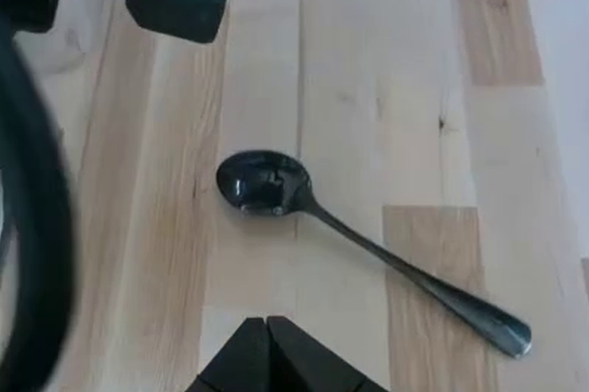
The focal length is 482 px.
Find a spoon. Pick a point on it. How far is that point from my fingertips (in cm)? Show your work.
Where the fingertips would meet: pixel (271, 335), depth ≈ 11.0 cm
Spoon: pixel (365, 250), depth ≈ 23.7 cm
Forward = object depth - fingertip depth = 23.7 - 11.0 = 12.7 cm
Right of the fingertips ≈ 5.8 cm
Down from the fingertips ≈ -2.0 cm
Distance = sqrt(forward^2 + right^2 + down^2) = sqrt(12.7^2 + 5.8^2 + (-2.0)^2) = 14.1 cm
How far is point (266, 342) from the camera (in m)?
0.091
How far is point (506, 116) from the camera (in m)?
0.255
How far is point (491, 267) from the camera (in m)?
0.228
